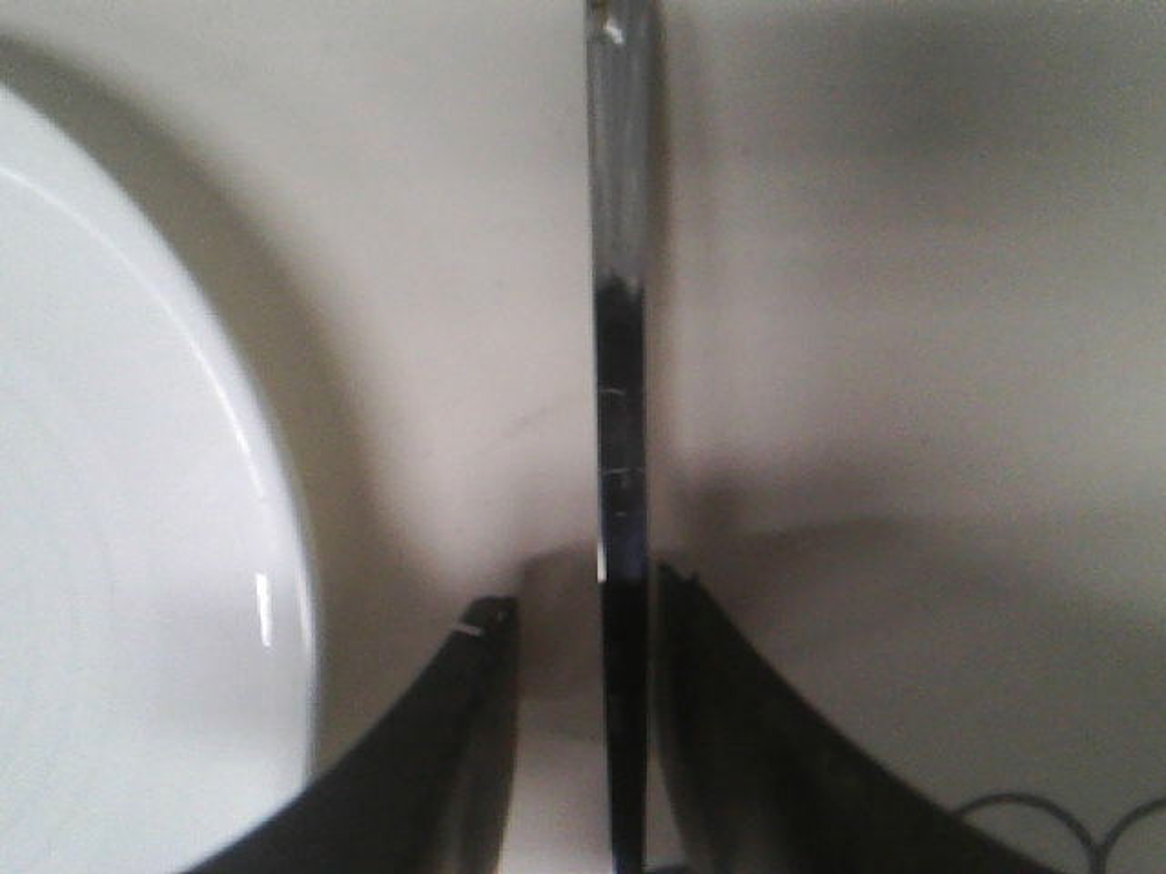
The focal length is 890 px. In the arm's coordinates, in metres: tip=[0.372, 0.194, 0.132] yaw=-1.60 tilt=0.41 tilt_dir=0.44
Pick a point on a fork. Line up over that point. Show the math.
Fork: pixel (620, 365)
Spot straight below the gripper: (613, 643)
Error right in the image ~ 0.002 m
Error up in the image ~ 0.039 m
Image right, in the arm's axes = (cos(yaw), sin(yaw)) = (cos(-1.60), sin(-1.60)) = (-0.029, -1.000)
Image up, in the arm's axes = (-sin(yaw), cos(yaw)) = (1.000, -0.029)
Move = error right * image right + error up * image up = 0.002 * (-0.029, -1.000) + 0.039 * (1.000, -0.029) = (0.039, -0.003) m
New position = tip + move = (0.372, 0.194) + (0.039, -0.003) = (0.411, 0.191) m
Distance to move = sqrt(0.039**2 + (-0.003)**2) = 0.039 m
Lined up to begin with (within 0.02 m)? 0.039 >= 0.02, so no
